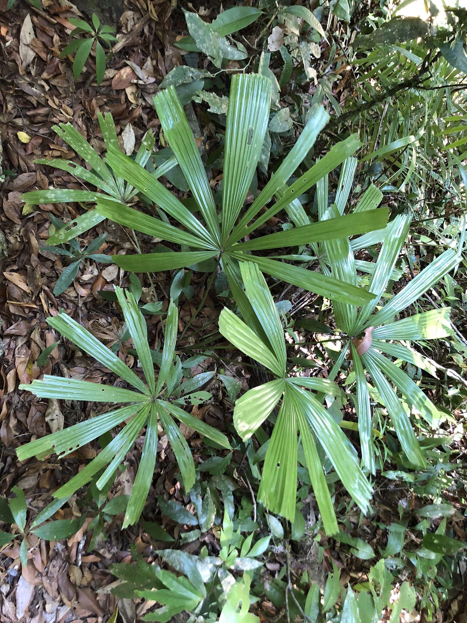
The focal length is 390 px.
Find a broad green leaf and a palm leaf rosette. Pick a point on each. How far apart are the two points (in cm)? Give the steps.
Broad green leaf: at (242, 142), depth ~ 85.4 cm
Palm leaf rosette: at (233, 197), depth ~ 89.3 cm
Gap across the image ~ 10.9 cm
Depth gap = 89.3 - 85.4 = 3.9 cm
Distance = sqrt(gap across the image**2 + depth gap**2) = sqrt(10.9**2 + 3.9**2) = 11.6 cm
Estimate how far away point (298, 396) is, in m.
0.879
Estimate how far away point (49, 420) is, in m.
1.337
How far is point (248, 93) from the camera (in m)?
0.823
